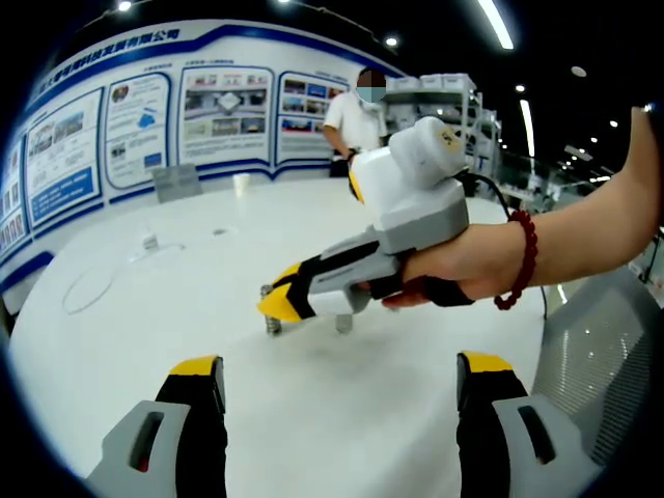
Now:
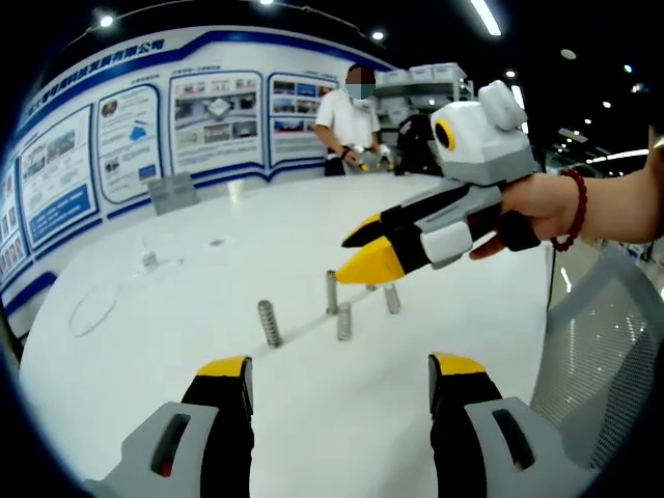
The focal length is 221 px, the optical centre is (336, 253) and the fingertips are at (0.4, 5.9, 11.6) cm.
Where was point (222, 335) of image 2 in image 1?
[219, 321]
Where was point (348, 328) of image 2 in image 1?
[348, 321]
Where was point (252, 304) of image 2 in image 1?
[254, 289]
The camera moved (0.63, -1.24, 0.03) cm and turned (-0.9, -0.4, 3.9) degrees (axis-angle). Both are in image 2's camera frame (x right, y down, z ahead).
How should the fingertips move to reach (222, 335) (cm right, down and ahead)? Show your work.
Match in image 1: (219, 321)
Lens distortion: too large to triangulate
Depth ≈ 22.4 cm
Right of the camera ≈ -13.6 cm
Down from the camera ≈ 9.7 cm
From the fingertips = (right, down, depth) - fingertips = (-13.6, 9.7, 22.4) - (0.4, 5.9, 11.6) = (-14.0, 3.8, 10.8) cm
Would closing now pinch that exact spot? no
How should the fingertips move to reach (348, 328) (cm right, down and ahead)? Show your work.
Match in image 1: (348, 321)
Lens distortion: small
Without the rotation = (348, 321) rotated by (0.9, 0.4, -3.9) degrees = (354, 316)
Disparity in y = 316 - 328 = -12 px
Pixels from centre = 316 - 253 = 63 px
Depth = (focal length · move down - pixels from centre · move ahead) / disparity = (221 · (-1.24) - 63 · 0.03) / (-12) = (-274.04 - 1.89) / (-12) = -275.93 / (-12) = 23.0 cm
Right of the camera ≈ 1.2 cm
Down from the camera ≈ 8.1 cm
From the fingertips = (right, down, depth) - fingertips = (1.2, 8.1, 23.0) - (0.4, 5.9, 11.6) = (0.8, 2.2, 11.4) cm
Would closing now pinch that exact spot? no
